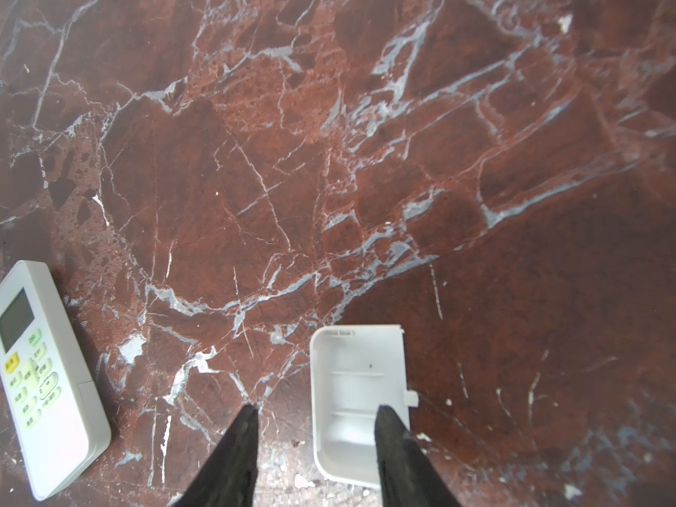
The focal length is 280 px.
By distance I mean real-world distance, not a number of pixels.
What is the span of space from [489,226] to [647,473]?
0.280 feet

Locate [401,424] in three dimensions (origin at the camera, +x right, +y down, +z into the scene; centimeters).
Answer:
(1.7, 4.5, 8.1)

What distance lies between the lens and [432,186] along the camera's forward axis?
0.12 m

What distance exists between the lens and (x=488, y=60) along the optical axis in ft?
0.41

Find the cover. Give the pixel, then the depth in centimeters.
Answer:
[356,373], 11.8 centimeters

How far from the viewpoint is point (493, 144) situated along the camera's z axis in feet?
0.40

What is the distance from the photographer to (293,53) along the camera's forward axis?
0.496 ft

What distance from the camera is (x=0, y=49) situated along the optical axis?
240 mm

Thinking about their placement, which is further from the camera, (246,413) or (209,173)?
(209,173)

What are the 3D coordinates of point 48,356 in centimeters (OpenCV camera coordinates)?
(-17.2, 5.8, 15.4)

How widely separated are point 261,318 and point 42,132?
0.24 meters

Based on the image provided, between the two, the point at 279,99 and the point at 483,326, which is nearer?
the point at 483,326

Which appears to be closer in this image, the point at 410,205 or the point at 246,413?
the point at 246,413

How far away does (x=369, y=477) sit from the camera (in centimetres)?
11.0

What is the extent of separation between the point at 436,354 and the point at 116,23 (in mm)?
291

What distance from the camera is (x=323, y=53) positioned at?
146 millimetres

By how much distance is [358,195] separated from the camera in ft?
0.44

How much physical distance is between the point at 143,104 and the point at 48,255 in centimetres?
12.5
